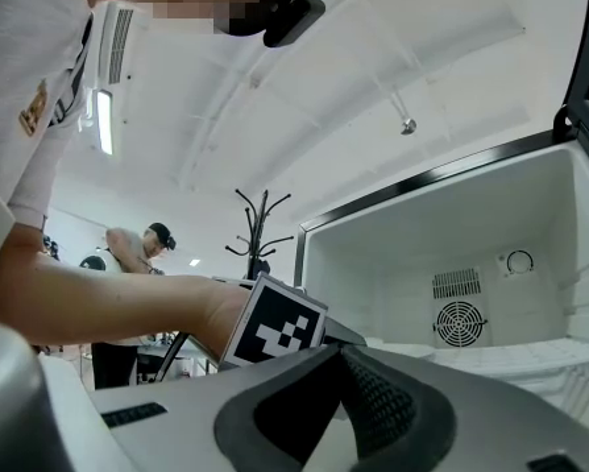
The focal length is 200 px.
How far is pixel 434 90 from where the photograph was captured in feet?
7.324

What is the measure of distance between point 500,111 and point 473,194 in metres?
4.314

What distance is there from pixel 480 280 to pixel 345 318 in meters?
0.314

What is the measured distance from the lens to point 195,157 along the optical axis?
4107mm

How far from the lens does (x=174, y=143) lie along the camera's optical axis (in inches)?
147.24

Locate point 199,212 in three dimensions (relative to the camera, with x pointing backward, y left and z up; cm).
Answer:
(-553.8, 267.7, 64.7)

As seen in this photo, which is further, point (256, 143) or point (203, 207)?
point (203, 207)

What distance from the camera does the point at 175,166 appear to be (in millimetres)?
4375

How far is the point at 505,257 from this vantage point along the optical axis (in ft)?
0.890

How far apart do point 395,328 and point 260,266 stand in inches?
35.63

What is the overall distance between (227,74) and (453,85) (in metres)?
3.431

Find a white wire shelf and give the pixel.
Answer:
[529, 357]

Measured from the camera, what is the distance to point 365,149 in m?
3.644

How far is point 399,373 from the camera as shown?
6.1 cm

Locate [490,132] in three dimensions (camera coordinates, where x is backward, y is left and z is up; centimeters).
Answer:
(-240.1, -360.7, 209.4)

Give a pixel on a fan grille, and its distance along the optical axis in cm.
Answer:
(459, 322), 30.4 cm

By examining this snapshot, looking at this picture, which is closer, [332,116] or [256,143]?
[332,116]

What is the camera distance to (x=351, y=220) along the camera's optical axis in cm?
33.0

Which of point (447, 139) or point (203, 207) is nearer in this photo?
point (447, 139)
